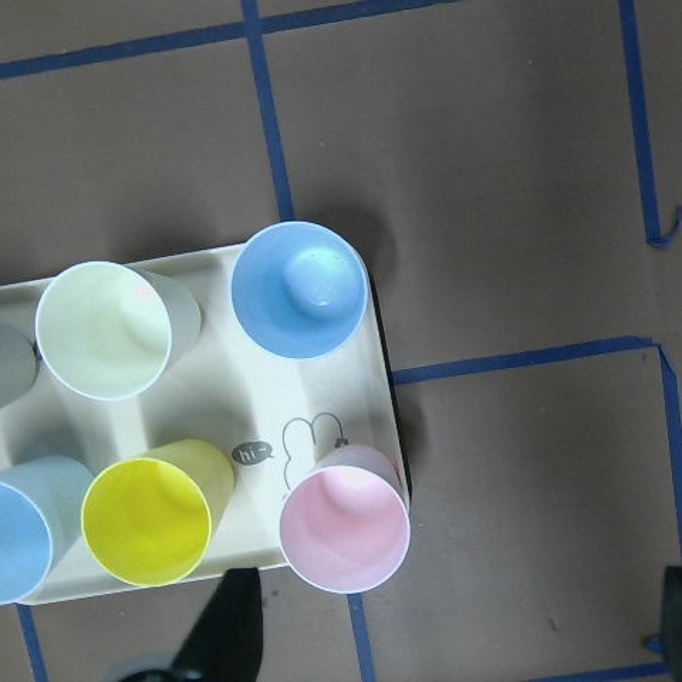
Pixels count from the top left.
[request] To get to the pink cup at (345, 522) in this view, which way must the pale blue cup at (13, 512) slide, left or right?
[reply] right
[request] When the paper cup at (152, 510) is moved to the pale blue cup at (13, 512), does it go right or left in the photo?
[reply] left
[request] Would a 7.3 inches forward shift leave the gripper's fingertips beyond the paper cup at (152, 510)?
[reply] no
